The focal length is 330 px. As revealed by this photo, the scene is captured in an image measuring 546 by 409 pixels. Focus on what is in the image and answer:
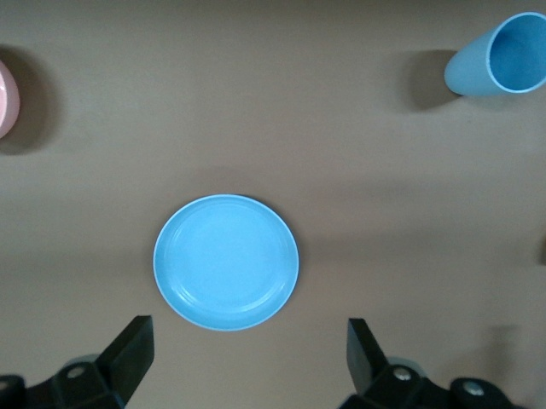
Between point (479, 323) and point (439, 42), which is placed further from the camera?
point (479, 323)

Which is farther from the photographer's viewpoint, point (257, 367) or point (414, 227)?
point (257, 367)

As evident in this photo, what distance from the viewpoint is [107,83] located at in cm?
42.1

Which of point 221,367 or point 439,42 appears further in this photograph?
point 221,367

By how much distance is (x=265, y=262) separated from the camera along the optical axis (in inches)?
18.66

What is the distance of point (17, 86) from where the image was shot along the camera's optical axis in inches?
16.40

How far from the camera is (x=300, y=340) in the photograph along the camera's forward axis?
506mm

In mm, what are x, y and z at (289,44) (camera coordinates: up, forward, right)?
(207, 422, 19)

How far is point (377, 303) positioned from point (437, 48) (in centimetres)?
36.8

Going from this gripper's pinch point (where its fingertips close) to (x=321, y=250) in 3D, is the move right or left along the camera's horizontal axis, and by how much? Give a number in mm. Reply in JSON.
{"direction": "right", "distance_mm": 77}

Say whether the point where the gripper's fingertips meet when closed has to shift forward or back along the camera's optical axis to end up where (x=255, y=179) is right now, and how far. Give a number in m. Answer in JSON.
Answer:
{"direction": "forward", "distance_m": 0.290}

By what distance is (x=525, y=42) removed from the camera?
1.211 ft

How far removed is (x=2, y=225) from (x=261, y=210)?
0.36 meters

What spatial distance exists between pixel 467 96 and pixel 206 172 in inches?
14.50

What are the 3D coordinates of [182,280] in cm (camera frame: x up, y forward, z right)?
(-10.7, 47.2, -13.3)

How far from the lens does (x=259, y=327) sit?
1.635 ft

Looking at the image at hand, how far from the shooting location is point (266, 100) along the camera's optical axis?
17.08 inches

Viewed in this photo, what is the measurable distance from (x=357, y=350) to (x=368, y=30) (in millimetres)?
418

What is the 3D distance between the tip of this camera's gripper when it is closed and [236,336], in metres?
0.37

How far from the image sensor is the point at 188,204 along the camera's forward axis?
435 millimetres

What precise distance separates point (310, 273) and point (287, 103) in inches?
9.56

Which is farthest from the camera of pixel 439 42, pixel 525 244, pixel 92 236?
pixel 525 244

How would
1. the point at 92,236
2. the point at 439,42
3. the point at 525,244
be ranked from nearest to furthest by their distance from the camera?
the point at 439,42
the point at 92,236
the point at 525,244

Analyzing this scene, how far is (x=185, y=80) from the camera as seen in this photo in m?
0.42

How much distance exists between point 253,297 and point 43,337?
12.59 inches

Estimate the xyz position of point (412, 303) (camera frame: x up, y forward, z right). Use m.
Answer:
(-0.150, 0.502, 0.210)

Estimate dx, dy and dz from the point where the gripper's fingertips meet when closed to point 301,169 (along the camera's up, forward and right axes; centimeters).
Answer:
(11.0, 29.0, 4.7)
